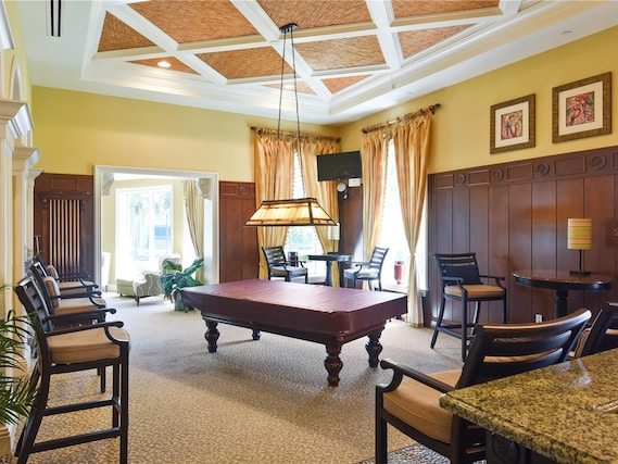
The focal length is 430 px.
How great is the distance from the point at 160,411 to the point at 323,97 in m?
5.14

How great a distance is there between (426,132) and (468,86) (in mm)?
764

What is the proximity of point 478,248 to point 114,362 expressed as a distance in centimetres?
429

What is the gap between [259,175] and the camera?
708cm

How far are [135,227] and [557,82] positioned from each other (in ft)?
29.1

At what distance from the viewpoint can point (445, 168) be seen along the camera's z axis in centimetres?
572

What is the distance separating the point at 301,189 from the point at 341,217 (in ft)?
2.85

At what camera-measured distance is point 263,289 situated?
4519 millimetres

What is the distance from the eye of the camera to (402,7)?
4047 millimetres

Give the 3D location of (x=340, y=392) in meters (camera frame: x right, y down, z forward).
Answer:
(0.25, 1.28, 3.45)

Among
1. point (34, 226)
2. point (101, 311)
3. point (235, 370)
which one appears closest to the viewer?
point (101, 311)

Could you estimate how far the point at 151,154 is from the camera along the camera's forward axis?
630 centimetres

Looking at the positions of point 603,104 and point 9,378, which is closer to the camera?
point 9,378

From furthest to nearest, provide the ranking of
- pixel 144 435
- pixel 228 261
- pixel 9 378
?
pixel 228 261
pixel 144 435
pixel 9 378

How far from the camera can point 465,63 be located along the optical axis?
16.0ft

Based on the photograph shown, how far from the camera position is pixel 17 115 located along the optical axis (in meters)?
2.98

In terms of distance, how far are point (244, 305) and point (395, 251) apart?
132 inches

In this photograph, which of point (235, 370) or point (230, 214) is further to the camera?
point (230, 214)

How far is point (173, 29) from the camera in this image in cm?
451

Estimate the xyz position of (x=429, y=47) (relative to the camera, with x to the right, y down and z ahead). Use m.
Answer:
(1.37, -2.09, 4.93)

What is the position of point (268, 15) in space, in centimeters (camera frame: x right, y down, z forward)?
(-39, -209, 420)

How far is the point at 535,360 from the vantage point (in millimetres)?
1756
